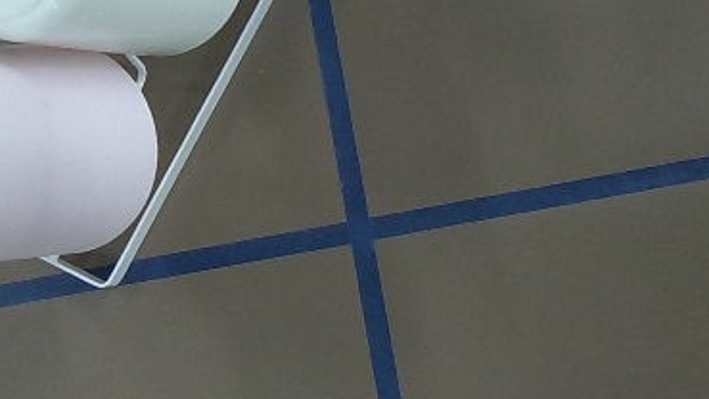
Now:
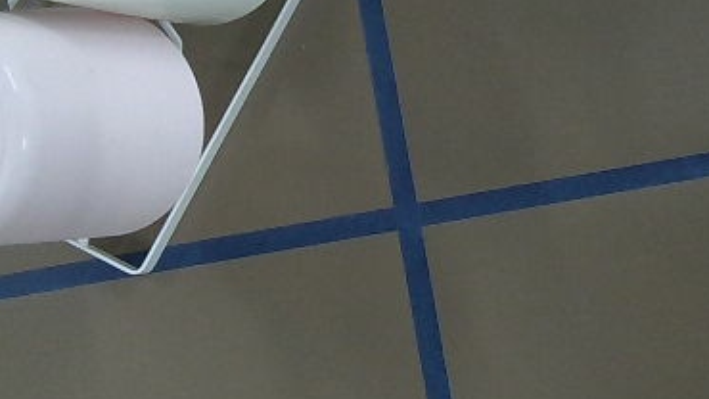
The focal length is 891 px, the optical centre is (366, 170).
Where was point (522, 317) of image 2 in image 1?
[468, 325]
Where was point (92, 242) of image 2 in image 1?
[63, 258]
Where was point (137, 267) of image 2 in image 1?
[104, 281]
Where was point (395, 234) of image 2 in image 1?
[349, 248]
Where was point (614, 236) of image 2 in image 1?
[554, 248]
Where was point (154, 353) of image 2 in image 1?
[122, 362]
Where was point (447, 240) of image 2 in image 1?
[397, 253]
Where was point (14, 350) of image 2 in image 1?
out of view
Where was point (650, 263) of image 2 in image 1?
[589, 273]
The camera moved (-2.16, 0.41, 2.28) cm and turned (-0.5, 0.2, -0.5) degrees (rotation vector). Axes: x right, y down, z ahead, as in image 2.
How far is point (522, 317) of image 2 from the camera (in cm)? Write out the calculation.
In image 1: (468, 325)
Lens distortion: small
With the camera's turn undone = (468, 325) rotated by (0.5, -0.2, 0.5) degrees = (463, 318)
Disparity in x = 463 - 522 = -59 px
Pixels from centre = 463 - 366 = 97 px
Depth = (focal length * move right - pixels from centre * move ahead) / disparity = (891 * (-2.16) - 97 * 2.28) / (-59) = (-1924.56 - 221.16) / (-59) = -2145.72 / (-59) = 36.4 cm
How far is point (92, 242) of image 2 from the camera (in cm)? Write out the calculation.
In image 1: (63, 258)
Lens distortion: small
With the camera's turn undone = (63, 258) rotated by (0.5, -0.2, 0.5) degrees = (59, 248)
Disparity in x = 59 - 92 = -33 px
Pixels from centre = 59 - 366 = -307 px
Depth = (focal length * move right - pixels from centre * move ahead) / disparity = (891 * (-2.16) - (-307) * 2.28) / (-33) = (-1924.56 - (-699.96)) / (-33) = -1224.6 / (-33) = 37.1 cm
